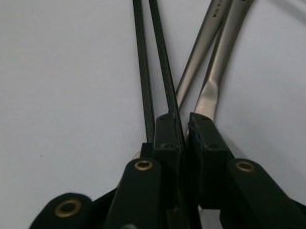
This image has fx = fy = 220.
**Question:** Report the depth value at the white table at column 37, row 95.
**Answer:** 13.9 centimetres.

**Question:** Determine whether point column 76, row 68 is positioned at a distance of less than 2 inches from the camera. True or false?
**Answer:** False.

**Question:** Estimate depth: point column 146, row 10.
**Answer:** 15.6 centimetres.

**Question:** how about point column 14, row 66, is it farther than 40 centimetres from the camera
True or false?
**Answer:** False.

